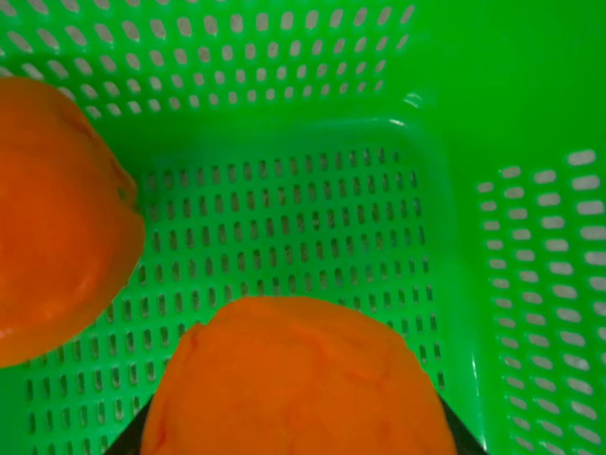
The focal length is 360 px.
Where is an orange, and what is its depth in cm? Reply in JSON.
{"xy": [295, 405], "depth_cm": 6.0}
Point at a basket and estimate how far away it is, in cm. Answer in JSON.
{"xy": [449, 88], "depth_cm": 13.6}
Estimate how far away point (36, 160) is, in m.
0.09
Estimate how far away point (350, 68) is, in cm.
12.9
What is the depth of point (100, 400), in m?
0.14
